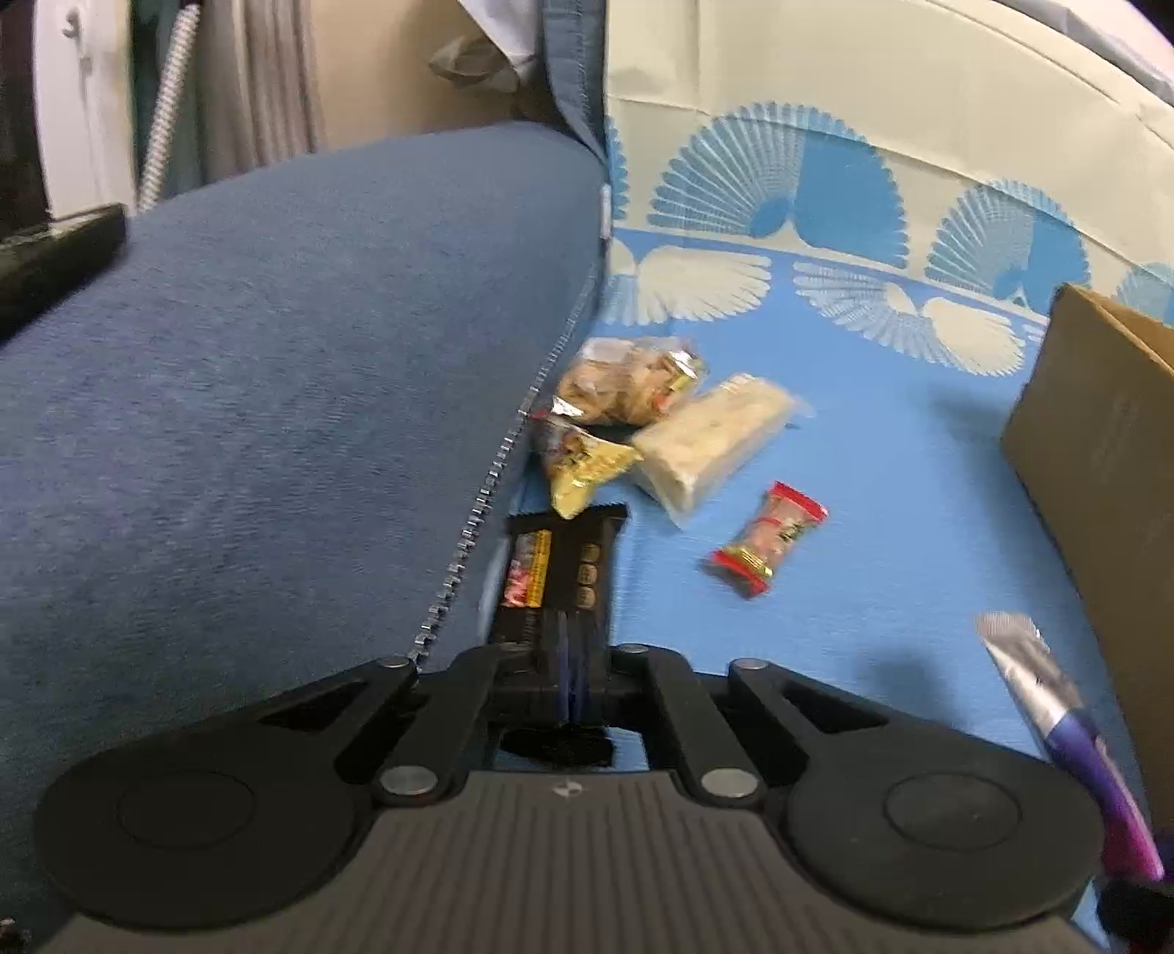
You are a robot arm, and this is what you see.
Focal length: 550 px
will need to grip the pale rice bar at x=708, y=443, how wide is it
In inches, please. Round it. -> I'd estimate 2 inches.
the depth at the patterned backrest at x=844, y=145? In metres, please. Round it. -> About 0.42 metres from the camera.
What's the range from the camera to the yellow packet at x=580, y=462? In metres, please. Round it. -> 0.23 metres, roughly.
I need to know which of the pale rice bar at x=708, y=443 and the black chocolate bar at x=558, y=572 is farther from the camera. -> Probably the pale rice bar.
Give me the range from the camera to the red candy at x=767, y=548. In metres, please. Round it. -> It's roughly 0.22 metres from the lens.
